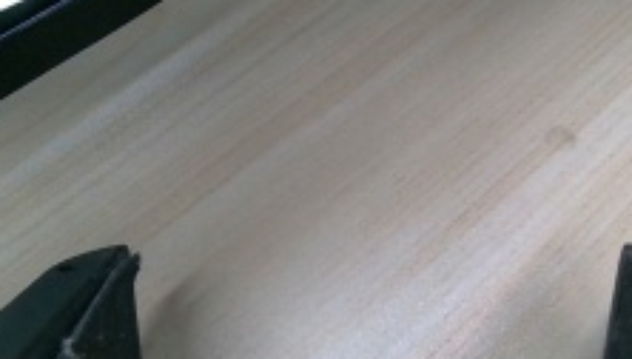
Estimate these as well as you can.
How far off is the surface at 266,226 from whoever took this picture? 11.6 cm, roughly.
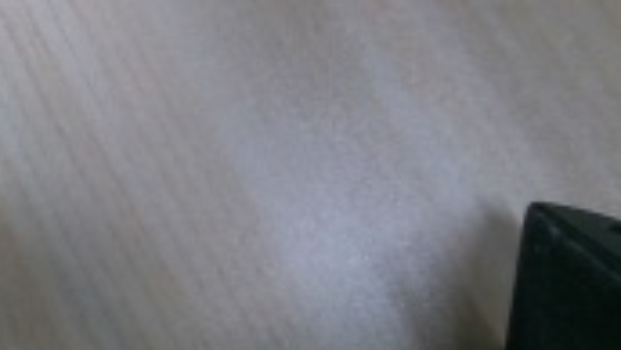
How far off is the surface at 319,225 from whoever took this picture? 10.7 cm, roughly.
